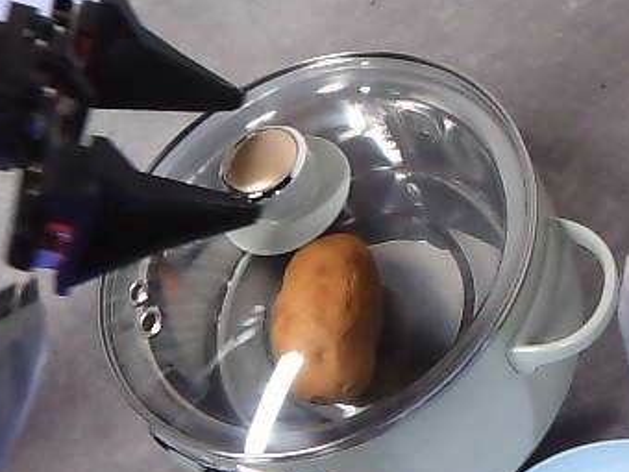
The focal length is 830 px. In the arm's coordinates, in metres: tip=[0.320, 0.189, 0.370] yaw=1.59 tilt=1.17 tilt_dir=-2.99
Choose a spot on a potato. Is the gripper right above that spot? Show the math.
Potato: pixel (326, 319)
Spot straight below the gripper: below the image
Gap right in the image ≈ -0.083 m
Gap up in the image ≈ 0.162 m
Image right, in the arm's axes = (cos(yaw), sin(yaw)) = (cos(1.59), sin(1.59)) = (-0.019, 1.000)
Image up, in the arm's axes = (-sin(yaw), cos(yaw)) = (-1.000, -0.019)
Move = gap right · image right + gap up · image up = -0.083 · (-0.019, 1.000) + 0.162 · (-1.000, -0.019) = (-0.160, -0.086) m
New position = tip + move = (0.320, 0.189) + (-0.160, -0.086) = (0.160, 0.103) m
Length of the move = √((-0.160)² + (-0.086)²) = 0.182 m
Lined up (within 0.02 m)? 0.182 ≥ 0.02, so no
